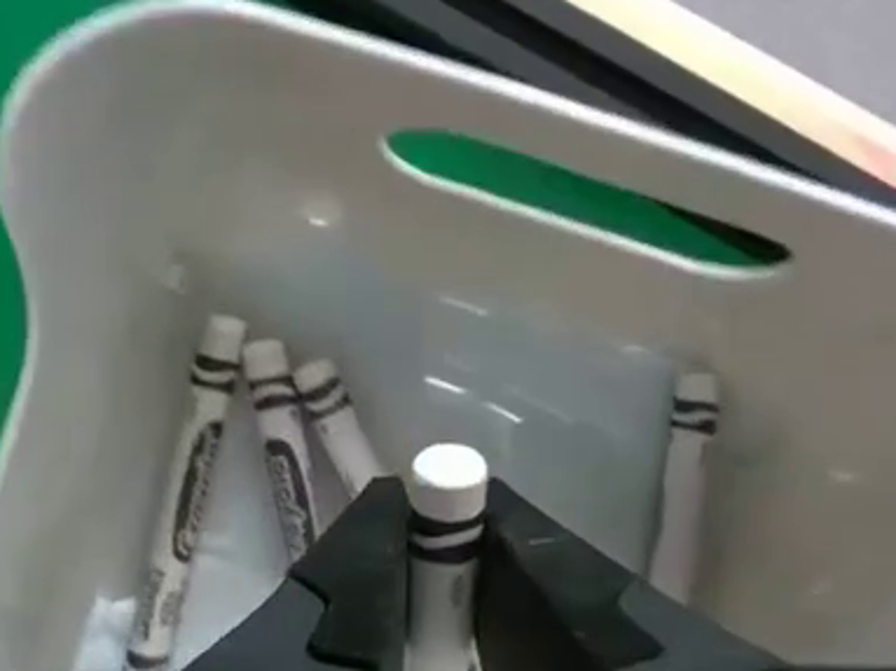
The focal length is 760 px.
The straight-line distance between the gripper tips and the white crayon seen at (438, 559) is 1.3 centimetres.
